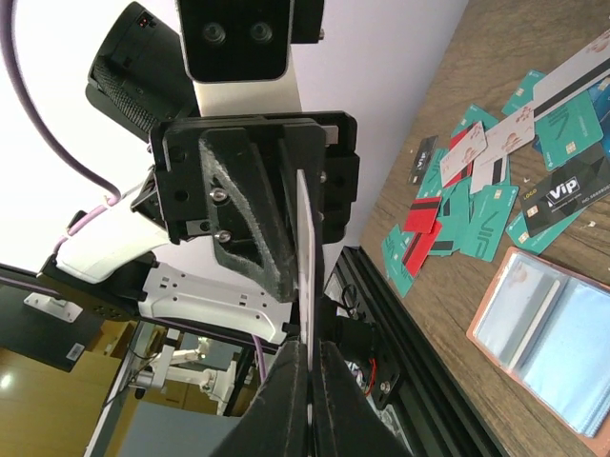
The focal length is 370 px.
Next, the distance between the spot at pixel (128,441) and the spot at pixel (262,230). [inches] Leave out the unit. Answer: 168.0
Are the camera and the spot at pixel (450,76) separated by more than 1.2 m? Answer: no
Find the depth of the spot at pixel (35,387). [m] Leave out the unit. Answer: 3.217
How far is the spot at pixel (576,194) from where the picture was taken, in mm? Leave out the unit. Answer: 323
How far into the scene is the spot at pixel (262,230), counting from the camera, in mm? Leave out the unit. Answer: 126
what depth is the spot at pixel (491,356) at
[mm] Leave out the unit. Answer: 345
